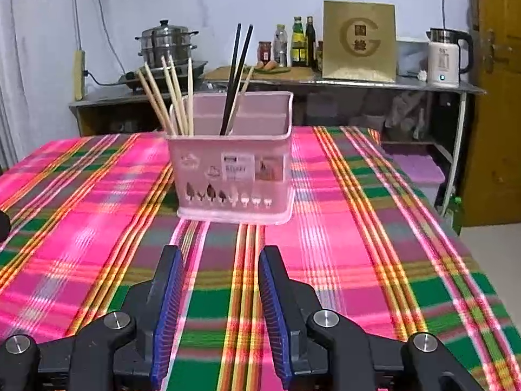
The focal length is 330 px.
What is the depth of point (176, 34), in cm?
141.1
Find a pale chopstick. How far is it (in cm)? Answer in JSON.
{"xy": [188, 121], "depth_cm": 42.2}
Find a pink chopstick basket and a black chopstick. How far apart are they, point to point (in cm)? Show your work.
Pink chopstick basket: at (233, 177), depth ~ 38.7 cm
Black chopstick: at (230, 91), depth ~ 39.5 cm
Gap across the image ~ 10.3 cm
Depth gap = 39.5 - 38.7 = 0.8 cm
Distance = sqrt(gap across the image**2 + depth gap**2) = sqrt(10.3**2 + 0.8**2) = 10.3 cm
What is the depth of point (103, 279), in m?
0.32
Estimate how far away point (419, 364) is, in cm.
5.6
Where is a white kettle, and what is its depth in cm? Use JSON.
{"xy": [443, 43], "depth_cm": 102.0}
